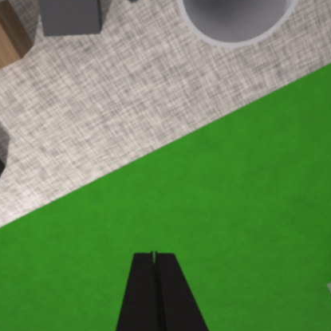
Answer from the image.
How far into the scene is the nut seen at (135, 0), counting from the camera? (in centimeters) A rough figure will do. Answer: 28 cm
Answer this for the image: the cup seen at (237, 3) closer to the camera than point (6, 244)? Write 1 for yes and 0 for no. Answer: 1
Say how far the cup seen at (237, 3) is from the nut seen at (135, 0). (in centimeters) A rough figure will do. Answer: 8 cm
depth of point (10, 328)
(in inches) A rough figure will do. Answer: 73 in
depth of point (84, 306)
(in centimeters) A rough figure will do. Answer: 178 cm
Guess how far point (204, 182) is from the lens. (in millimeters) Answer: 1413 mm
